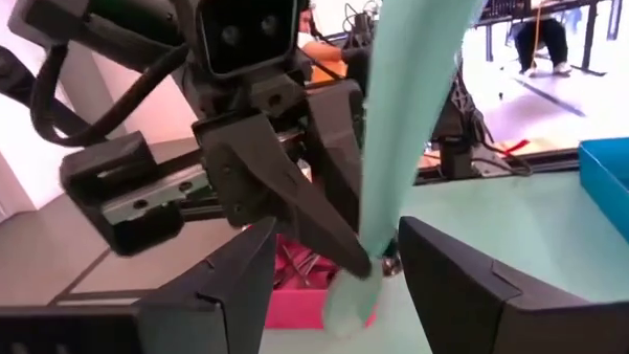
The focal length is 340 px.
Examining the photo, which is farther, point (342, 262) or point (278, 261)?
point (278, 261)

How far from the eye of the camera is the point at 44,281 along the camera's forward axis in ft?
6.425

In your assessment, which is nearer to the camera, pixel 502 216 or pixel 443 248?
pixel 443 248

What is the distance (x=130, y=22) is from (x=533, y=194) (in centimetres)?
58.3

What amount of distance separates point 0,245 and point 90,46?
3.313m

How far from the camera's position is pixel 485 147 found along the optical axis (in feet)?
2.051

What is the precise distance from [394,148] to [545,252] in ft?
1.438

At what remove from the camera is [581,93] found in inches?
119.92

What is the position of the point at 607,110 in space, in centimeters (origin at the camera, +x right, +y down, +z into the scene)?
(228.8, -51.8, 264.4)

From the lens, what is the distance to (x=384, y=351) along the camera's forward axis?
1.136ft

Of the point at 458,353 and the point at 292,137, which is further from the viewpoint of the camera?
the point at 292,137

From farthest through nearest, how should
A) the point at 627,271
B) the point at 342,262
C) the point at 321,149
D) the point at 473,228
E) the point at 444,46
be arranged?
the point at 473,228
the point at 627,271
the point at 321,149
the point at 342,262
the point at 444,46

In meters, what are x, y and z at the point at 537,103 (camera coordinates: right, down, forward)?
(2.018, -0.667, 3.071)

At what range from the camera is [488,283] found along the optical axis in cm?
6.6

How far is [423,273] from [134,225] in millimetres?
137

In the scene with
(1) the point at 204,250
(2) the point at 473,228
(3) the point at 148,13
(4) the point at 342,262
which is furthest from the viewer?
(1) the point at 204,250

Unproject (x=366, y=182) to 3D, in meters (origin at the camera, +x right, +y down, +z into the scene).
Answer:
(0.016, 0.002, 0.103)

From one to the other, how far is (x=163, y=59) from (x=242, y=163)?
76mm

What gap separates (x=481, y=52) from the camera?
370.3 cm

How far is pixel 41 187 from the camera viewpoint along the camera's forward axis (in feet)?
10.065

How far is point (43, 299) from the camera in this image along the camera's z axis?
70.77 inches

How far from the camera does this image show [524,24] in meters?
3.513

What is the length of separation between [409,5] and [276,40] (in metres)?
0.103
